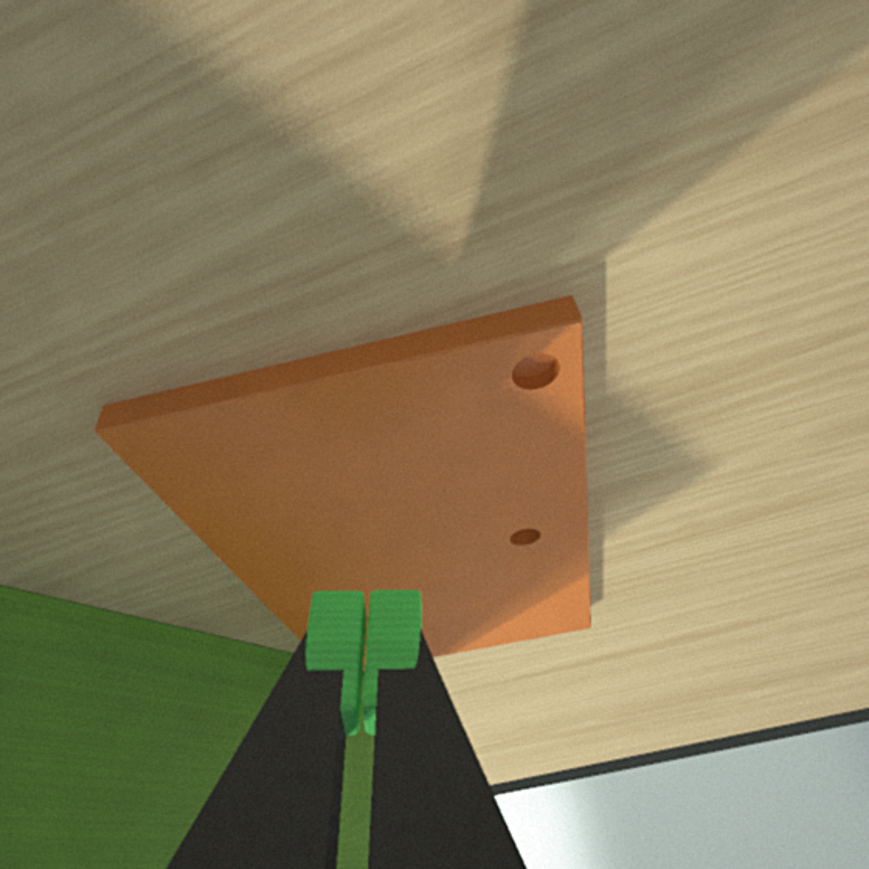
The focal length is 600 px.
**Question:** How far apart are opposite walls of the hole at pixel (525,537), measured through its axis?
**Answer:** 1 centimetre

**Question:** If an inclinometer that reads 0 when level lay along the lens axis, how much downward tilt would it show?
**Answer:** 42 deg

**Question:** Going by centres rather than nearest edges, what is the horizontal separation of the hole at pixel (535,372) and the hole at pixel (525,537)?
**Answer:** 6 centimetres

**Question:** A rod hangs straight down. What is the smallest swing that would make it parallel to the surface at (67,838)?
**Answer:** 0 deg

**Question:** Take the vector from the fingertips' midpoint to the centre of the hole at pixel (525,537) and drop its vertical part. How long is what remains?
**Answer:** 5 centimetres

